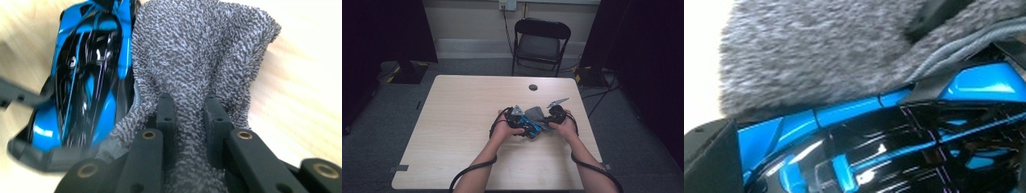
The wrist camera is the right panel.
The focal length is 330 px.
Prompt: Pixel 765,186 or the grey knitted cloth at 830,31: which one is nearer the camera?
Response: pixel 765,186

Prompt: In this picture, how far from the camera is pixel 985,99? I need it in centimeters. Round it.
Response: around 12 cm

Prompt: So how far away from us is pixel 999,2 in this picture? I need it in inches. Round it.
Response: around 5 in

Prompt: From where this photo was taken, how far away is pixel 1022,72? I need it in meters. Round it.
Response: around 0.12 m

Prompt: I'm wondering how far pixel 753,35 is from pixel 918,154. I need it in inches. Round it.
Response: around 3 in

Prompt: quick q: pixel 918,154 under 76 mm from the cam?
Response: no

